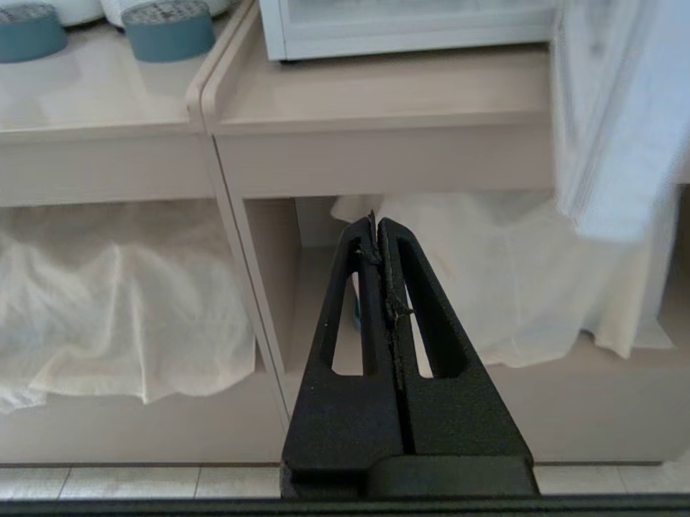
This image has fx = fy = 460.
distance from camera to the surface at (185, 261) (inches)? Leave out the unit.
31.0

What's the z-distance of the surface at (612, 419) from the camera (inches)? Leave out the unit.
36.1

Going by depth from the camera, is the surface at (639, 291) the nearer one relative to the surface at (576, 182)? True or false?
false

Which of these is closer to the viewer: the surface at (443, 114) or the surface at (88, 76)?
surface at (443, 114)

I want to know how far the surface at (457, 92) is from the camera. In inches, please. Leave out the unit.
19.9

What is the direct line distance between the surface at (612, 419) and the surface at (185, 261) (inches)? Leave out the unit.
34.1

